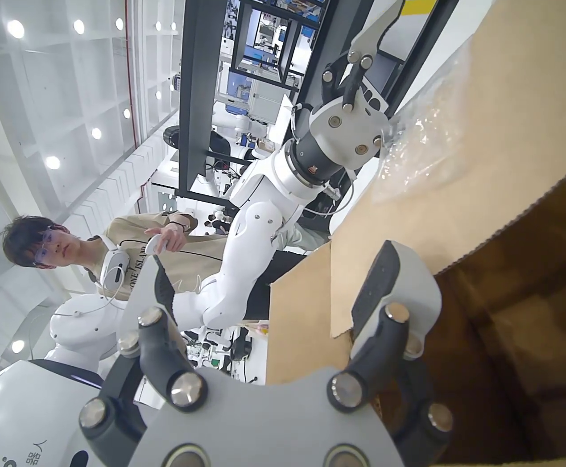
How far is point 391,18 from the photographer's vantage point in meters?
0.140

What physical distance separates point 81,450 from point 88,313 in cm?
23.0

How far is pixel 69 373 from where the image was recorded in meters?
0.325

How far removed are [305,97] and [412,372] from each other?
2.729 feet

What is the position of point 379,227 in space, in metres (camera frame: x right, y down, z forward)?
(0.071, -0.003, 0.161)

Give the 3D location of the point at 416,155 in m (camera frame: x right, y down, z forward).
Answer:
(0.087, -0.050, 0.140)

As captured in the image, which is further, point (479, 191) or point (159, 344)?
point (479, 191)

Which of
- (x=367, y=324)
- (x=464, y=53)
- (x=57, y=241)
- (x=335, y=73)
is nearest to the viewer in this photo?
(x=367, y=324)

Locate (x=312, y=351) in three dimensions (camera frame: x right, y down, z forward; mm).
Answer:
(27, 112, 202)

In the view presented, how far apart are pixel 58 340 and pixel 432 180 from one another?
0.604 meters

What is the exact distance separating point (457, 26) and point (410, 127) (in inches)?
13.25

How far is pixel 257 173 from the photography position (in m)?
0.281

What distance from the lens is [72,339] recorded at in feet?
1.211

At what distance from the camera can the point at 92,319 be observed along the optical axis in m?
0.398

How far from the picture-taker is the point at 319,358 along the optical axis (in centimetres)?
19.3

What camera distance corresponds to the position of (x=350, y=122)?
0.194 metres

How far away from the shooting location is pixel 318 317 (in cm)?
21.6

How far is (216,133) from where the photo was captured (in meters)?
1.507

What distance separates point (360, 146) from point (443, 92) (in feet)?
0.274

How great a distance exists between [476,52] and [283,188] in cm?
19.7

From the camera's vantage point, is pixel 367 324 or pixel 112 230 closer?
pixel 367 324

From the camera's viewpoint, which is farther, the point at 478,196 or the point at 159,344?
the point at 478,196

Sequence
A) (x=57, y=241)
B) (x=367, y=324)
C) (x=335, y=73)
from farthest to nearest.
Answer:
(x=57, y=241), (x=335, y=73), (x=367, y=324)
